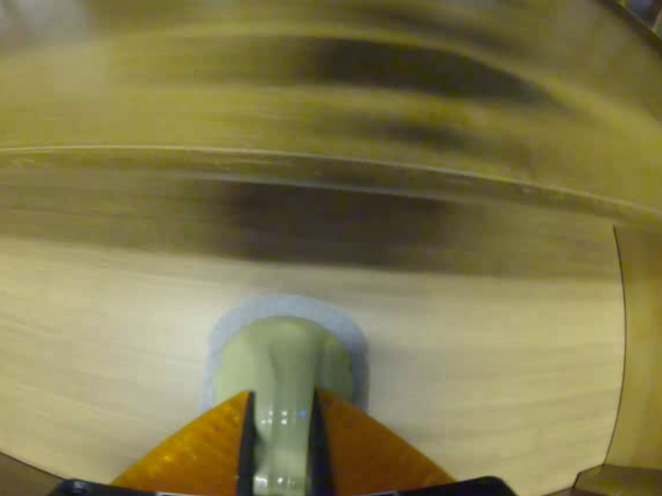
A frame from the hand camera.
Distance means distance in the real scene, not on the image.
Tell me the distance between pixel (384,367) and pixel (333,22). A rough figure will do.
16 cm
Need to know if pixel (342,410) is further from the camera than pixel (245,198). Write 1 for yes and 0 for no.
0
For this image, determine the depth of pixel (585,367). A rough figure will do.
17 cm
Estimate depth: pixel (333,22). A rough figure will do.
10 cm
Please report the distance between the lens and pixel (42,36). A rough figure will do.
9 cm
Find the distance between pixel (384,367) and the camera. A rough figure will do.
16 cm
